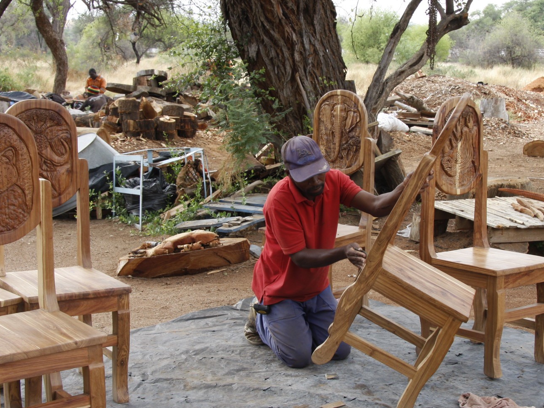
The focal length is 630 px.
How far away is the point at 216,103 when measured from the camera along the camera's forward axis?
782 cm

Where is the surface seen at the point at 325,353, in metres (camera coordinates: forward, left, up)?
(2.85, -0.24, -0.68)

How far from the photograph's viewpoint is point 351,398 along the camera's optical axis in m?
3.01

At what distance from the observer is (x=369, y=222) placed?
13.8ft

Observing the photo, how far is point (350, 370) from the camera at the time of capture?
3.39 m

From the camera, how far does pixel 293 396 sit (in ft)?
10.0

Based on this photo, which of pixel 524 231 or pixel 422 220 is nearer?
pixel 422 220

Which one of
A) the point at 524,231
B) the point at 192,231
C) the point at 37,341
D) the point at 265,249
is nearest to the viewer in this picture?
the point at 37,341

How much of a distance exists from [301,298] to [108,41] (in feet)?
92.0

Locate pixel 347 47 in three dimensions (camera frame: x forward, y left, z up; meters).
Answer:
(33.18, -3.99, 8.29)

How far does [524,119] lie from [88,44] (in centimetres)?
2915

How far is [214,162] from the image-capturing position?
11464 mm

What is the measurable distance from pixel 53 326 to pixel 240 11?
572cm

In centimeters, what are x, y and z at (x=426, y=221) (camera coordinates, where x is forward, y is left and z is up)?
(347, -86, -10)

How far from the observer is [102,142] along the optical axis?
28.7 feet

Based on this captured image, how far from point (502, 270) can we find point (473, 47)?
134 ft

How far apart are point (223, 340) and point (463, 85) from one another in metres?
17.0

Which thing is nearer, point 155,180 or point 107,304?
point 107,304

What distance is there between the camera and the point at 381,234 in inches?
102

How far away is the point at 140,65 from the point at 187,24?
24011mm

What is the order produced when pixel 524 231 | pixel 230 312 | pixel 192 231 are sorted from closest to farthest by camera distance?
1. pixel 230 312
2. pixel 524 231
3. pixel 192 231

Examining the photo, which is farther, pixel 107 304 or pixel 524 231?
pixel 524 231

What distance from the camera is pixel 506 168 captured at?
10985 millimetres
